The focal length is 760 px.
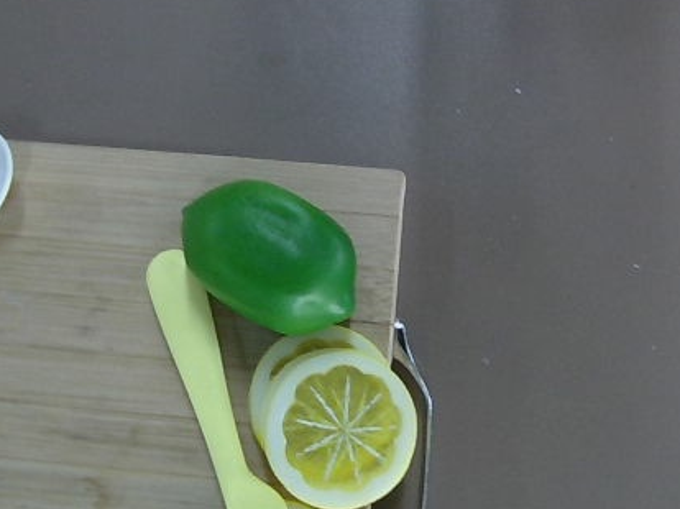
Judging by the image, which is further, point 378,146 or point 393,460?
point 378,146

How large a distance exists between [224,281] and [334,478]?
3.32 inches

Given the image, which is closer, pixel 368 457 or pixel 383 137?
pixel 368 457

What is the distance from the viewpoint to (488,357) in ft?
1.040

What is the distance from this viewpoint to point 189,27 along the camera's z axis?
0.355 m

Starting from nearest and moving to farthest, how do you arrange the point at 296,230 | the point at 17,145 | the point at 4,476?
the point at 296,230 < the point at 4,476 < the point at 17,145

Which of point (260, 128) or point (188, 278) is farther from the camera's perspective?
point (260, 128)

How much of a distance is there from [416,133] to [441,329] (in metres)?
0.087

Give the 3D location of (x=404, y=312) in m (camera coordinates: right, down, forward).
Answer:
(0.028, 0.025, 0.323)

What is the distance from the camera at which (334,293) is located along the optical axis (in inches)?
10.73

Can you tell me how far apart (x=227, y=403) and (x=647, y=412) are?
173 mm

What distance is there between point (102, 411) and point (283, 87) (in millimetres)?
160

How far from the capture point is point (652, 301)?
1.041 feet

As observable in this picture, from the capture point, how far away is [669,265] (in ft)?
1.050

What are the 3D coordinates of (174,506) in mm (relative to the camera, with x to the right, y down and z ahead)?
(-66, 100, 298)

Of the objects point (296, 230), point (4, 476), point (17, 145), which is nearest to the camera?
point (296, 230)

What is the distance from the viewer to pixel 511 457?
0.308 meters

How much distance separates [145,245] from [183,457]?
0.089 meters

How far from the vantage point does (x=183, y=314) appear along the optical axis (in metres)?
0.304

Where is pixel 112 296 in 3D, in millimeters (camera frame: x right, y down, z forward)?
(-94, 17, 317)

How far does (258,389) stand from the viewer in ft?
0.972

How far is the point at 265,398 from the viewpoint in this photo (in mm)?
292
